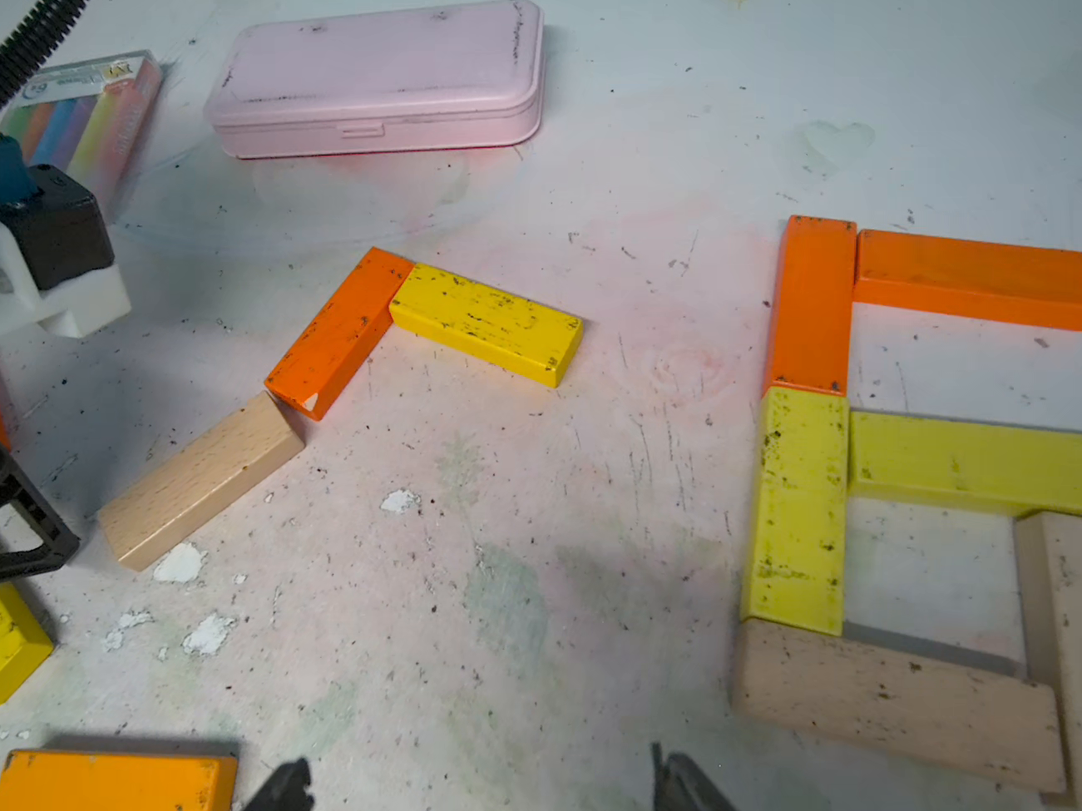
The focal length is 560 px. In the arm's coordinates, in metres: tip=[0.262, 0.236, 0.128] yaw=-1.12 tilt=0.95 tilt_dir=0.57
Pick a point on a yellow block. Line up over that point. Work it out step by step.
Yellow block: at (453, 309)
Where the gripper would land: (527, 779)
Offset right in the image ≈ -0.026 m
Offset up in the image ≈ 0.185 m
Image right, in the arm's axes = (cos(yaw), sin(yaw)) = (cos(-1.12), sin(-1.12)) = (0.436, -0.900)
Image up, in the arm's axes = (-sin(yaw), cos(yaw)) = (0.900, 0.436)
Move = offset right × image right + offset up × image up = -0.026 × (0.436, -0.900) + 0.185 × (0.900, 0.436) = (0.155, 0.104) m
New position = tip + move = (0.262, 0.236) + (0.155, 0.104) = (0.417, 0.340) m
Length of the move = √(0.155² + 0.104²) = 0.187 m
Lined up already (within 0.02 m)? 0.187 ≥ 0.02, so no
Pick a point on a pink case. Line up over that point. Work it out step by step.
Pink case: at (431, 77)
Where the gripper would land: (527, 779)
Offset right in the image ≈ -0.037 m
Offset up in the image ≈ 0.325 m
Image right, in the arm's axes = (cos(yaw), sin(yaw)) = (cos(-1.12), sin(-1.12)) = (0.436, -0.900)
Image up, in the arm's axes = (-sin(yaw), cos(yaw)) = (0.900, 0.436)
Move = offset right × image right + offset up × image up = -0.037 × (0.436, -0.900) + 0.325 × (0.900, 0.436) = (0.276, 0.175) m
New position = tip + move = (0.262, 0.236) + (0.276, 0.175) = (0.538, 0.411) m
Length of the move = √(0.276² + 0.175²) = 0.327 m
Lined up already (within 0.02 m)? 0.327 ≥ 0.02, so no
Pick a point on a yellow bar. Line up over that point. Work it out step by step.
Yellow bar: at (797, 545)
Where the gripper would land: (527, 779)
Offset right in the image ≈ 0.101 m
Offset up in the image ≈ 0.070 m
Image right, in the arm's axes = (cos(yaw), sin(yaw)) = (cos(-1.12), sin(-1.12)) = (0.436, -0.900)
Image up, in the arm's axes = (-sin(yaw), cos(yaw)) = (0.900, 0.436)
Move = offset right × image right + offset up × image up = 0.101 × (0.436, -0.900) + 0.070 × (0.900, 0.436) = (0.107, -0.060) m
New position = tip + move = (0.262, 0.236) + (0.107, -0.060) = (0.369, 0.176) m
Length of the move = √(0.107² + (-0.060)²) = 0.123 m
Lined up already (within 0.02 m)? 0.123 ≥ 0.02, so no
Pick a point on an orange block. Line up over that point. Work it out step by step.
Orange block: at (1024, 285)
Where the gripper would land: (527, 779)
Offset right in the image ≈ 0.212 m
Offset up in the image ≈ 0.170 m
Image right, in the arm's axes = (cos(yaw), sin(yaw)) = (cos(-1.12), sin(-1.12)) = (0.436, -0.900)
Image up, in the arm's axes = (-sin(yaw), cos(yaw)) = (0.900, 0.436)
Move = offset right × image right + offset up × image up = 0.212 × (0.436, -0.900) + 0.170 × (0.900, 0.436) = (0.245, -0.117) m
New position = tip + move = (0.262, 0.236) + (0.245, -0.117) = (0.507, 0.119) m
Length of the move = √(0.245² + (-0.117)²) = 0.272 m
Lined up already (within 0.02 m)? 0.272 ≥ 0.02, so no
